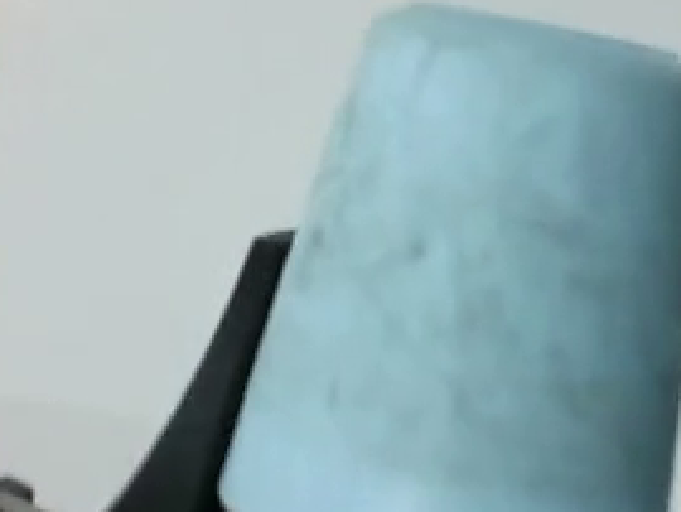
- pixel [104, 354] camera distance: 1100 mm
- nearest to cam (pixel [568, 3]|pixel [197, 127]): pixel [568, 3]
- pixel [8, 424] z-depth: 1022 mm
